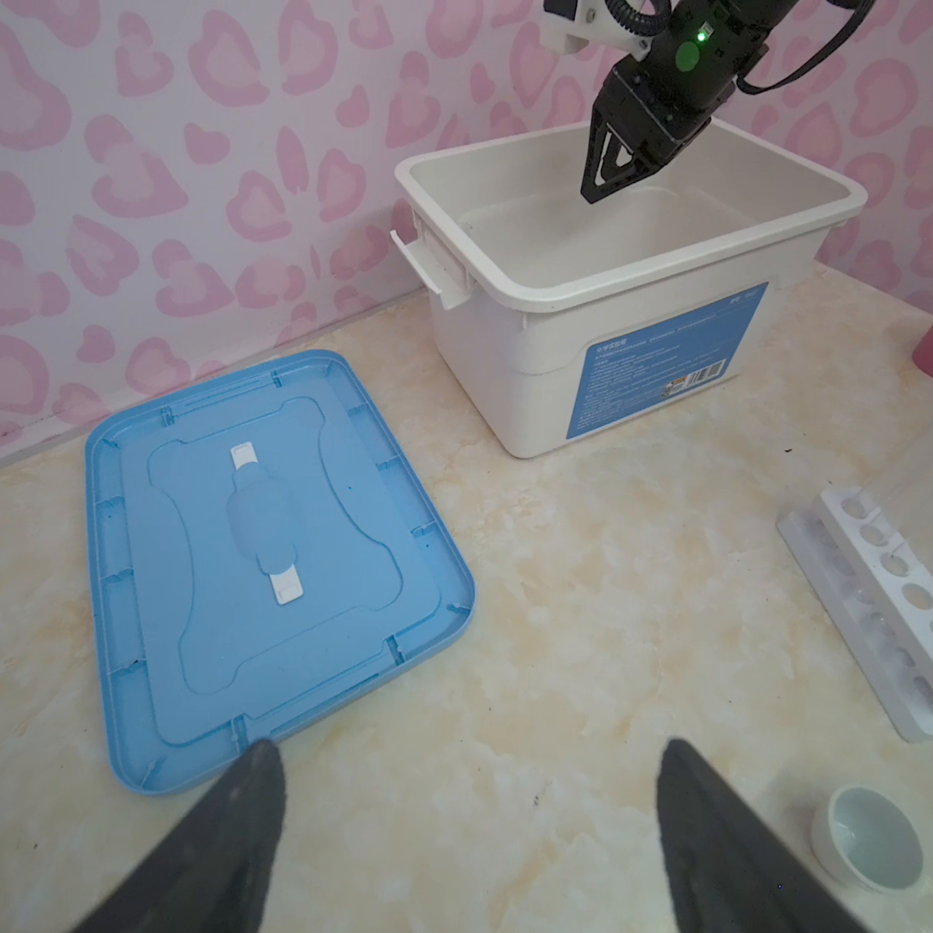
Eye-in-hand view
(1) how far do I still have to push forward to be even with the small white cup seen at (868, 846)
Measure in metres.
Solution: Roughly 0.101 metres ahead of the tips.
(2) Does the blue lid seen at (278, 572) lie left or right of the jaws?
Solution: For the blue lid seen at (278, 572), it's left.
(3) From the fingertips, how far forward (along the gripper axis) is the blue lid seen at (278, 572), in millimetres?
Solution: That'd be 262 millimetres.
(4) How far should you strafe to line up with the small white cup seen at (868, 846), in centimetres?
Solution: 21.8 centimetres right or so.
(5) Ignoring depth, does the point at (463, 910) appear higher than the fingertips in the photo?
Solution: No.
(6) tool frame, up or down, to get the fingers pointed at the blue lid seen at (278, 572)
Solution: Move the gripper down.
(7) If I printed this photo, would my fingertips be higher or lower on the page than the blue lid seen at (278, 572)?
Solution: The fingertips are lower in the photo.
